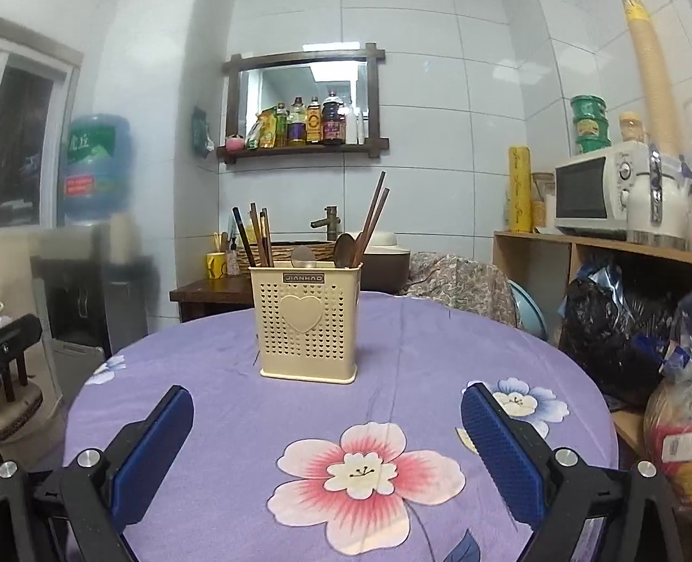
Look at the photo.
closer: the cream perforated plastic utensil holder at pixel [308, 321] or the purple floral-clothed worktop at pixel [381, 365]	The cream perforated plastic utensil holder.
Euclidean the cream perforated plastic utensil holder at pixel [308, 321]–the point at [106, 59]	1.609m.
the point at [110, 48] camera range	0.980m.
the point at [149, 140] or the point at [492, 373] nearer camera	The point at [492, 373].
